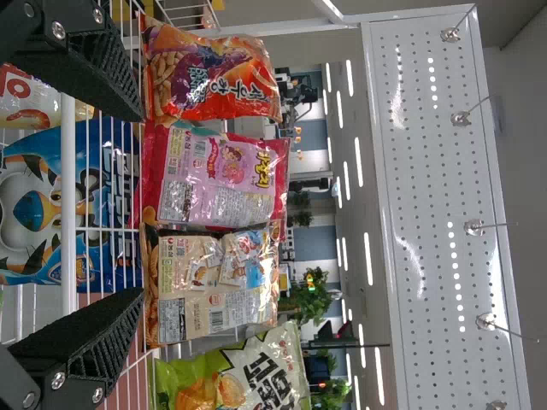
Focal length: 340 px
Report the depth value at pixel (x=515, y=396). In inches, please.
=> 18.1 inches
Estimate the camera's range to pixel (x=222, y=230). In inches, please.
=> 19.6 inches
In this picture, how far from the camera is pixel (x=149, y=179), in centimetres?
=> 46.2 centimetres
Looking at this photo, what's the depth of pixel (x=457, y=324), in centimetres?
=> 47.7 centimetres
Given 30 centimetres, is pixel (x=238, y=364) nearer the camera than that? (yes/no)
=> No
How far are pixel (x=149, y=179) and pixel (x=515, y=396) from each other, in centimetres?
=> 58.5 centimetres
